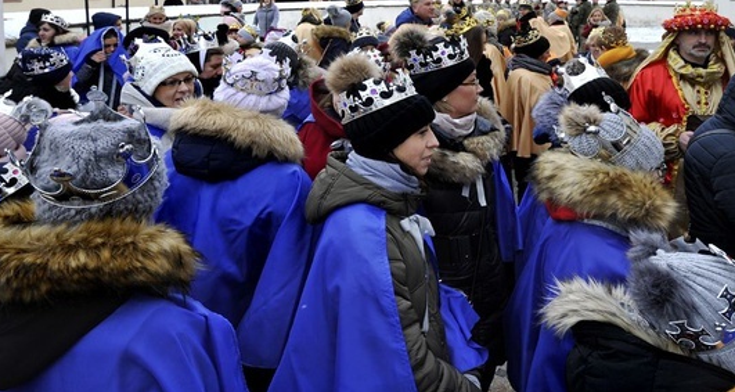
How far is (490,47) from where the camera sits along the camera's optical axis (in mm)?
10300

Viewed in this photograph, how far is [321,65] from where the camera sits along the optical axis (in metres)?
8.36

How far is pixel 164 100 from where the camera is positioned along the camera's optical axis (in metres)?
5.44

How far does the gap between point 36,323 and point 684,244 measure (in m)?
1.83

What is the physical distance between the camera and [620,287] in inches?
123

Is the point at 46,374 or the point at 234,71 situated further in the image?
the point at 234,71

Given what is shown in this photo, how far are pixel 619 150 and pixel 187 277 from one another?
188 cm

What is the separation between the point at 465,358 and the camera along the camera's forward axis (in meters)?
3.45

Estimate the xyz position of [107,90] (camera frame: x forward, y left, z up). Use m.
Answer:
(8.44, 2.19, 0.89)

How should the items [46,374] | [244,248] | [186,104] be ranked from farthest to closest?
1. [186,104]
2. [244,248]
3. [46,374]

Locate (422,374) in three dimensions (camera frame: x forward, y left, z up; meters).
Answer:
(3.12, -0.17, -0.55)

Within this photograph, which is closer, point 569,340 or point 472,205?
point 569,340

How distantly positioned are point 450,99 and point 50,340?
258 centimetres

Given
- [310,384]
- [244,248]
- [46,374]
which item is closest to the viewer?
[46,374]

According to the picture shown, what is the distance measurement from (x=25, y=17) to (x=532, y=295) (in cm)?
1347

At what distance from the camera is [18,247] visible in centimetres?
237

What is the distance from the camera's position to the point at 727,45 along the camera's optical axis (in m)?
6.51

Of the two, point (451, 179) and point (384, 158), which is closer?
point (384, 158)

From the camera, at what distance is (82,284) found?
235cm

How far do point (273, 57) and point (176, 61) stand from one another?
23.4 inches

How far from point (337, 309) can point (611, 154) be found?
1.28 meters

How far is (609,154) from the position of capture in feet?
12.3

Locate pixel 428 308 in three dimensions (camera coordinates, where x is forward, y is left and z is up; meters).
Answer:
(3.34, -0.20, -0.37)
